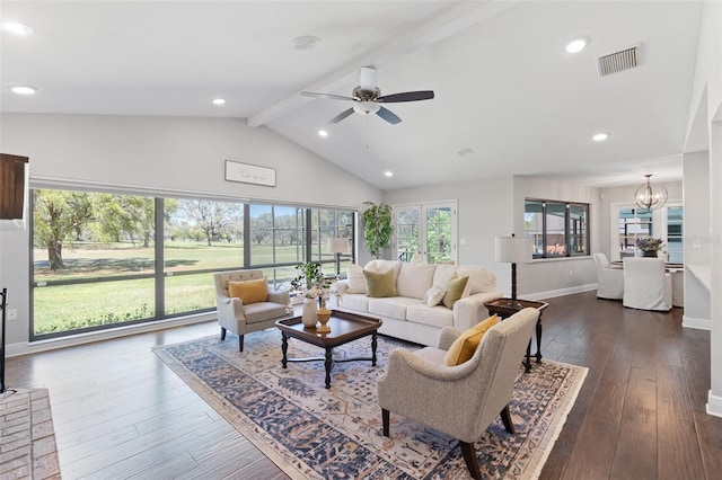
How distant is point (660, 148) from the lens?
198 inches

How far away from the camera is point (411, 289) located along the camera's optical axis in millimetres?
4609

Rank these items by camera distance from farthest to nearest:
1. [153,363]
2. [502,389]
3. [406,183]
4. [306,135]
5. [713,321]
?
[406,183] → [306,135] → [153,363] → [713,321] → [502,389]

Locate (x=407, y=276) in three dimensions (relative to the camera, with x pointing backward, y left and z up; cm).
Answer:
(-470, -65, -51)

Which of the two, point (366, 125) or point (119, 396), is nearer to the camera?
point (119, 396)

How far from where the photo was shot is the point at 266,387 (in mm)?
3051

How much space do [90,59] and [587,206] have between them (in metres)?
9.63

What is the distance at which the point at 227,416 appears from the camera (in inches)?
102

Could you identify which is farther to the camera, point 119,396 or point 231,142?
point 231,142

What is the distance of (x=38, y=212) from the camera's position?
421 centimetres

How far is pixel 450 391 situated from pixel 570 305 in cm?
555

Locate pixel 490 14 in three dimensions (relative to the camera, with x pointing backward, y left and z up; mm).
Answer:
(-2744, -1045, 1830)

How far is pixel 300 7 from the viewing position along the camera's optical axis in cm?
241

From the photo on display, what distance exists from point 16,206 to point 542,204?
26.1 ft

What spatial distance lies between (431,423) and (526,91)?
3884 millimetres

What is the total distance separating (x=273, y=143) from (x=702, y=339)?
6847mm

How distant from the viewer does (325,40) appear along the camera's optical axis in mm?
3018

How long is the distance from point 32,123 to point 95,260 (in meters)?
1.81

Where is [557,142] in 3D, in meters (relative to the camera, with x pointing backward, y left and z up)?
(-5.17, -3.00, 1.49)

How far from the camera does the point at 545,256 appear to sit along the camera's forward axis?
7.36 m

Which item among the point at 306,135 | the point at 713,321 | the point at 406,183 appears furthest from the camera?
the point at 406,183

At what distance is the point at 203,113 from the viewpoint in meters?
4.88

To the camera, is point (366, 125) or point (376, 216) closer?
point (366, 125)
